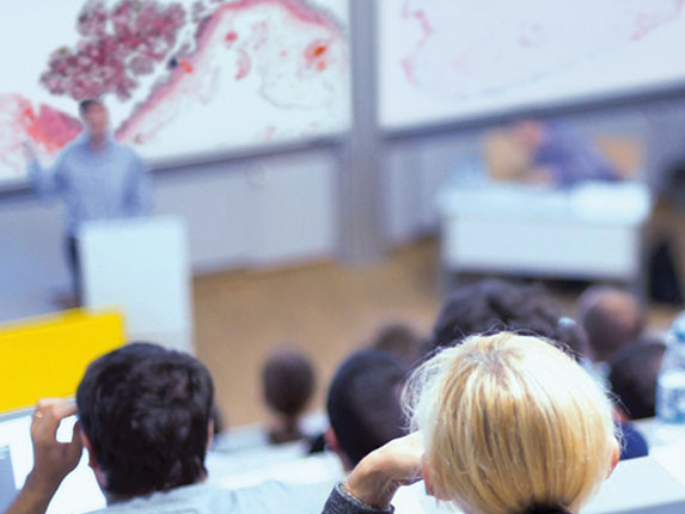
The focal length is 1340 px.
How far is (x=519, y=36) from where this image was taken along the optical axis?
389 centimetres

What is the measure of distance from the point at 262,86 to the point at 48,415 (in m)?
1.63

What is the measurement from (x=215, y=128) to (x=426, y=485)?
2.14m

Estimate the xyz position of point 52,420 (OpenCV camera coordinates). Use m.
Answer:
(-0.46, 0.26, 2.14)

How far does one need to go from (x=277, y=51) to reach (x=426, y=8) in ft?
1.76

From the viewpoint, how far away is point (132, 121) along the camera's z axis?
11.5 feet

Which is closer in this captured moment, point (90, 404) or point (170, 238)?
point (90, 404)

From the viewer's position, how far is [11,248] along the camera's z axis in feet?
20.9

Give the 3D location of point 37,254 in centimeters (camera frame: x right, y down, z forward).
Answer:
(-147, -1, 643)

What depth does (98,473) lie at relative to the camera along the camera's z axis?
207 cm

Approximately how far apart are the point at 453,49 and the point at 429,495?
2.40 meters

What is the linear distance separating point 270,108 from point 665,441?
1360 mm

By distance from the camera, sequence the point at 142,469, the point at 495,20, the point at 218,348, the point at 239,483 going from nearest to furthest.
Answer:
the point at 142,469 < the point at 239,483 < the point at 495,20 < the point at 218,348

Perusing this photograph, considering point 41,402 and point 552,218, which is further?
point 552,218

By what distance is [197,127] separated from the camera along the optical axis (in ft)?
11.8

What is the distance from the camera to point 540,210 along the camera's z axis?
6426mm

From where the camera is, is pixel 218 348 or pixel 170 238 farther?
pixel 218 348

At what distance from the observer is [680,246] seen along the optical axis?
705 cm

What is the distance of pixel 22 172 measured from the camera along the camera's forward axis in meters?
3.56

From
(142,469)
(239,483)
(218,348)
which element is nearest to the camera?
(142,469)

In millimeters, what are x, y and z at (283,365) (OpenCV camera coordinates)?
(-174, 322, 3971)

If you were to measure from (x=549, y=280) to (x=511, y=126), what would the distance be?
2.71 feet

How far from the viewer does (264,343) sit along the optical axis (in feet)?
20.5
